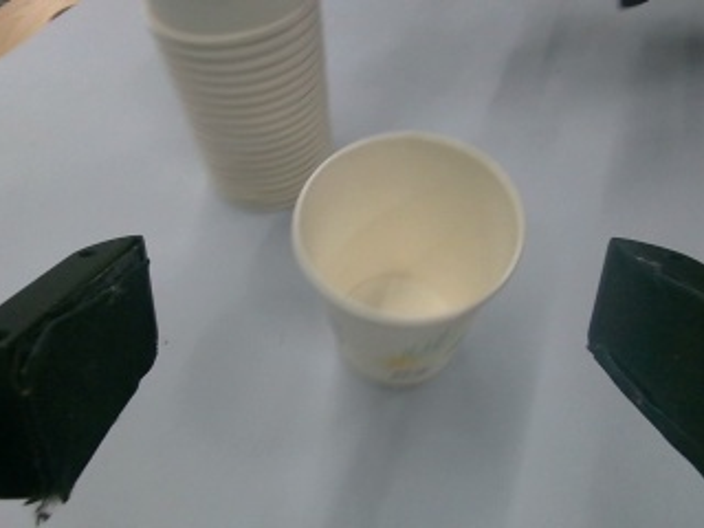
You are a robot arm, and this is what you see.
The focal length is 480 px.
- Compare the depth of pixel (203, 465) and pixel (203, 304). Which is farther?
- pixel (203, 304)
- Estimate how far from the lens pixel (515, 405) is. Report lengths in centimeters.
- 19.5 centimeters
- which is nearer, pixel (392, 243) or pixel (489, 212)
- pixel (489, 212)
- From where this photo was taken, how far away is pixel (423, 414) in centimeters?
- 19.3 centimeters
- Compute the norm of the vector from pixel (392, 243) to pixel (203, 304). Report lengths in centimeters.
- 9.3 centimeters
- Please tell me the depth of pixel (161, 441) as seen from the camera. Report lengths in centimeters.
- 18.9 centimeters
